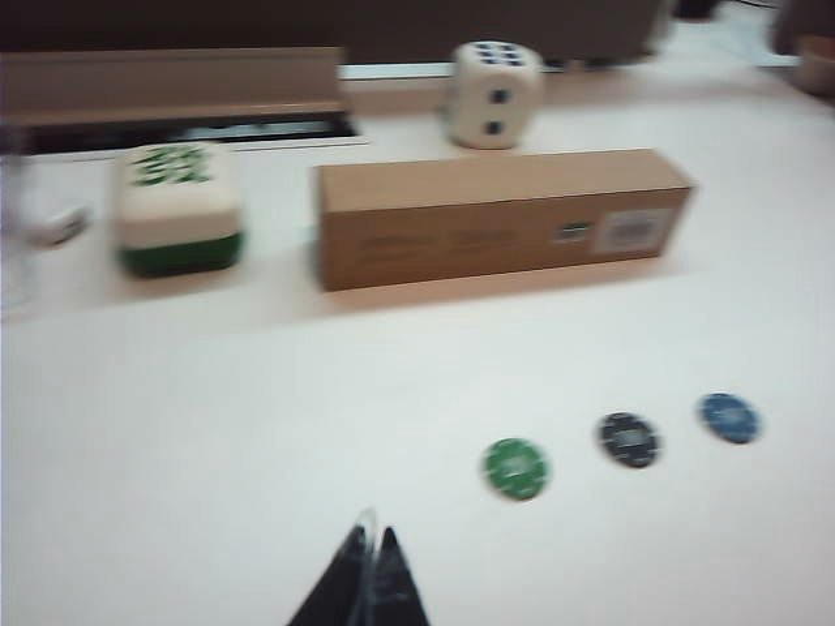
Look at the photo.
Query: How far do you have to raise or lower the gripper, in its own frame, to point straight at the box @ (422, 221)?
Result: The TCP, moving up or down in gripper coordinates to center on the box @ (422, 221), needs to go 6.6 centimetres down.
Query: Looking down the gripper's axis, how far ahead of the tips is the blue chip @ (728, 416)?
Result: The blue chip @ (728, 416): 24.3 centimetres.
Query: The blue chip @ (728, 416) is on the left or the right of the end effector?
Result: Looks like right.
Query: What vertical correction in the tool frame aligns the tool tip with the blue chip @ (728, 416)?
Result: The gripper's vertical error to the blue chip @ (728, 416), expressed in its own frame, is 16.5 centimetres down.
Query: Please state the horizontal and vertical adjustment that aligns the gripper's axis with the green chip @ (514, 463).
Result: It's 5.7 centimetres to the right and 16.4 centimetres down in the gripper's frame.
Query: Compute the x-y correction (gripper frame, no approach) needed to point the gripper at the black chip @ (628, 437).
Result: In the end effector's frame, pointing the fingers straight at the black chip @ (628, 437) calls for a shift of 13.0 centimetres to the right and 16.4 centimetres down.
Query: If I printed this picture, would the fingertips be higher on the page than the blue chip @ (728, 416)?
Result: No.
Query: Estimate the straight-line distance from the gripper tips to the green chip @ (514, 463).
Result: It measures 26.1 centimetres.
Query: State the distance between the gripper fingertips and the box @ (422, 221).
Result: About 34.1 centimetres.
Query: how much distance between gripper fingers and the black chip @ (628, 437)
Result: 30.4 centimetres.
